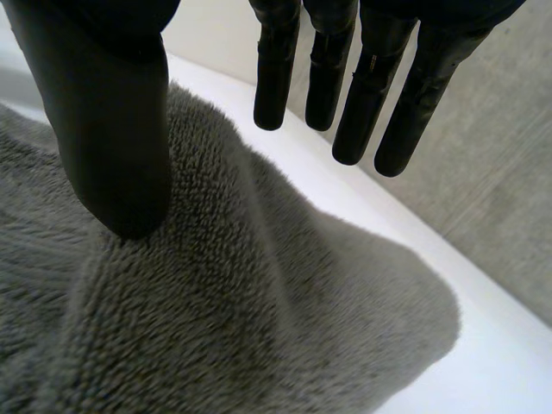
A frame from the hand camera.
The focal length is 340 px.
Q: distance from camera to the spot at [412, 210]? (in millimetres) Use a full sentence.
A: The camera is separated from the spot at [412, 210] by 630mm.
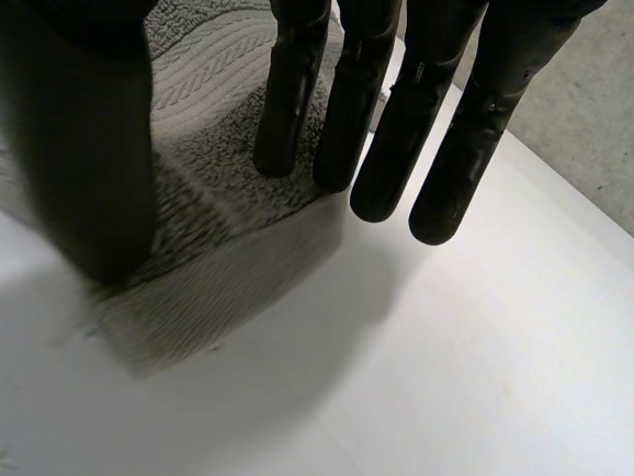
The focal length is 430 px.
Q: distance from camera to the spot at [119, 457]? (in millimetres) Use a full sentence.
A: The camera is separated from the spot at [119, 457] by 78mm.
